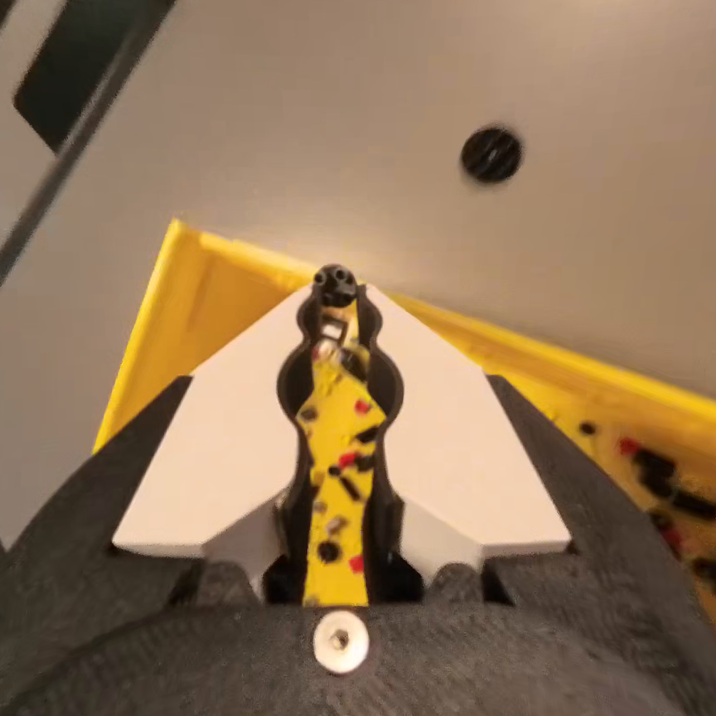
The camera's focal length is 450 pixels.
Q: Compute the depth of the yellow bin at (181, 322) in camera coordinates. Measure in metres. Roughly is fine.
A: 0.22 metres.
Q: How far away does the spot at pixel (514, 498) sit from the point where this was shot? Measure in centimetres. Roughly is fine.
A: The spot at pixel (514, 498) sits about 7 centimetres away.
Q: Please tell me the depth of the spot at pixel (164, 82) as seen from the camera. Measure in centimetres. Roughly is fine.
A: I'd estimate 33 centimetres.
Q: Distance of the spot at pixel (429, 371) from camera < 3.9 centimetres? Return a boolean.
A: false
